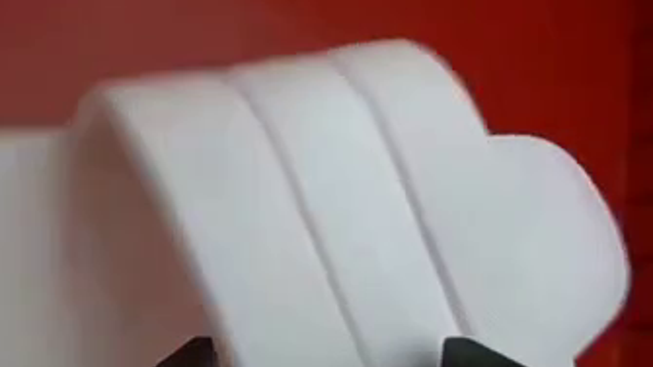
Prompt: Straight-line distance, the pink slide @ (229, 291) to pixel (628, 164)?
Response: Straight line: 10.8 inches.

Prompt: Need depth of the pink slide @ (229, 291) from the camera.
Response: Around 3.9 inches.

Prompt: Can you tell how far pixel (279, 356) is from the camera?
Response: 3.8 inches, roughly.

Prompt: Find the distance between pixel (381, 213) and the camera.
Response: 4.7 inches.

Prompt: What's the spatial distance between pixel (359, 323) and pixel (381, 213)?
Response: Roughly 0.9 inches.

